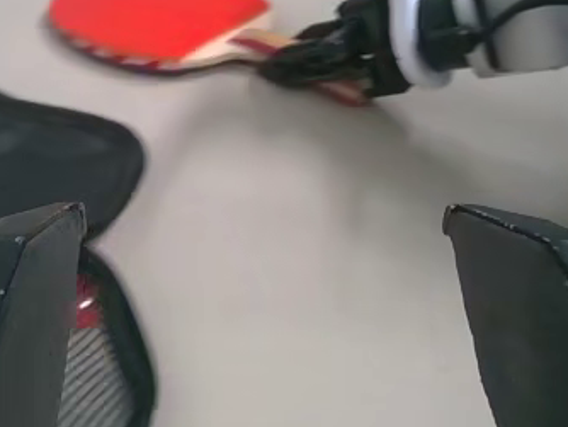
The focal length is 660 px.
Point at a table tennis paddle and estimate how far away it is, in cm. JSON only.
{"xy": [203, 28], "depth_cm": 51.3}
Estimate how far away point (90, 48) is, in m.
0.491
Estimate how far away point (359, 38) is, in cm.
40.6
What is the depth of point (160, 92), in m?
0.460
